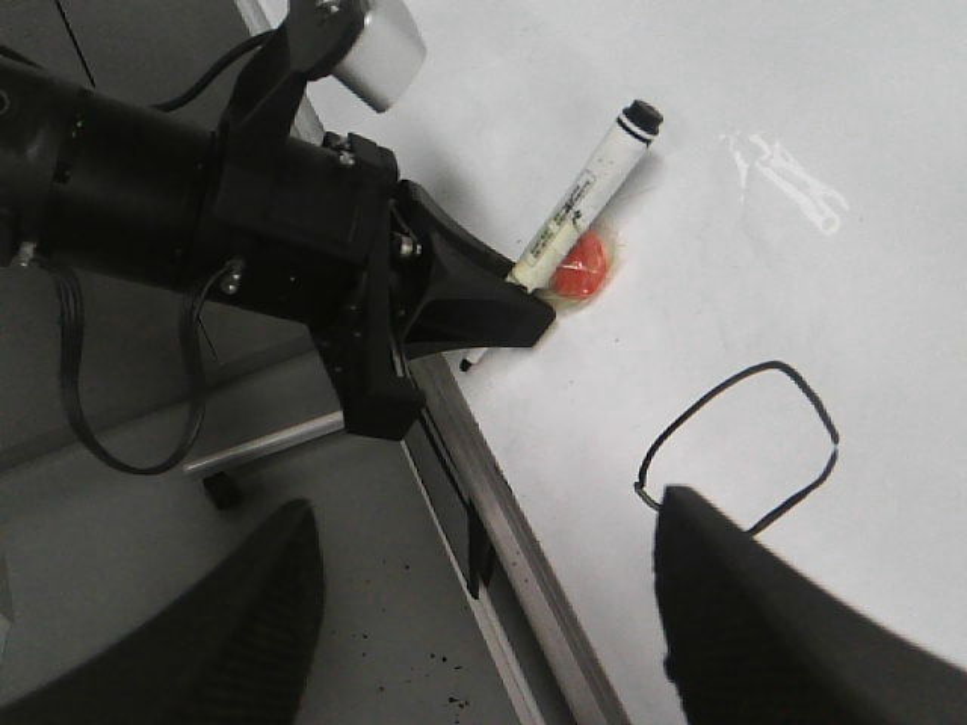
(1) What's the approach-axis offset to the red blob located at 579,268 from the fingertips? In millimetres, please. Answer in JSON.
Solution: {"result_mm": 184}
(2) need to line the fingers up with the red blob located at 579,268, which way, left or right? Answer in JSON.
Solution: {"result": "right"}
